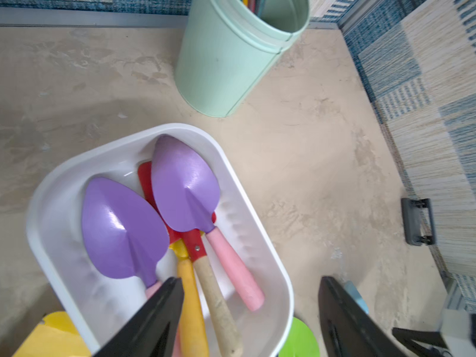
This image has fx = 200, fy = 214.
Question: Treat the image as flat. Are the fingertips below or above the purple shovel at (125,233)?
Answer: Below

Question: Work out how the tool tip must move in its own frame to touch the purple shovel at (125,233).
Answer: 12.6 centimeters to the left, 5.3 centimeters down, 9.1 centimeters forward

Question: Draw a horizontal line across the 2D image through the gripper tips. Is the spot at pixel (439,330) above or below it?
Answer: Below

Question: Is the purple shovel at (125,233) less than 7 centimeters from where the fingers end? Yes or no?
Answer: No

